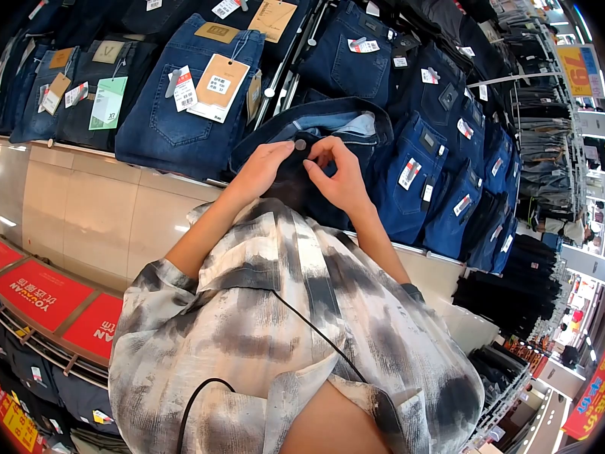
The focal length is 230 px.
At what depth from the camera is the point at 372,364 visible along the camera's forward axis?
177 mm

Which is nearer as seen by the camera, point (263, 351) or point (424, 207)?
point (263, 351)

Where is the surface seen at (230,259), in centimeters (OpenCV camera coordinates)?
(-9.7, 4.4, 30.2)

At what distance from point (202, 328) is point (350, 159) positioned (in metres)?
0.290

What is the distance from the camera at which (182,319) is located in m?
0.218

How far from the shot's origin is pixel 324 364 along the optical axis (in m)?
0.155

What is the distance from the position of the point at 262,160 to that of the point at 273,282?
0.169m

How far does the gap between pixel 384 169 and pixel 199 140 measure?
0.480 metres

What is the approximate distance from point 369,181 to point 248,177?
417 millimetres

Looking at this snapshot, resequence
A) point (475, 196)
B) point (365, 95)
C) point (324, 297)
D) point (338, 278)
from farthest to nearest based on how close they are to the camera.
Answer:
point (475, 196) → point (365, 95) → point (338, 278) → point (324, 297)

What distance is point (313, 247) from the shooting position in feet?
1.042

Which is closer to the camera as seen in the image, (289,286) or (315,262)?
(289,286)

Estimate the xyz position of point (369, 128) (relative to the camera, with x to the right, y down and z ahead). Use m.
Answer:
(0.152, -0.225, 0.480)

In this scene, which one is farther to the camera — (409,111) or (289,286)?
(409,111)

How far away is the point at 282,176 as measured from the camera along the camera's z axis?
14.58 inches

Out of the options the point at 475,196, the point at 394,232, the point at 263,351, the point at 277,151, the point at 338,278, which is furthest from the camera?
the point at 475,196

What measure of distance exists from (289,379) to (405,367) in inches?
4.61

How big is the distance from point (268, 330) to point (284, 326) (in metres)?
0.015

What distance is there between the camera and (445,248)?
30.69 inches

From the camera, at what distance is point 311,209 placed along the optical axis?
21.37 inches

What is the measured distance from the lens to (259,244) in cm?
30.2

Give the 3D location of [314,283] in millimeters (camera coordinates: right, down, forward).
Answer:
(13, 63, 255)

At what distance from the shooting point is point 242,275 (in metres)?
0.245
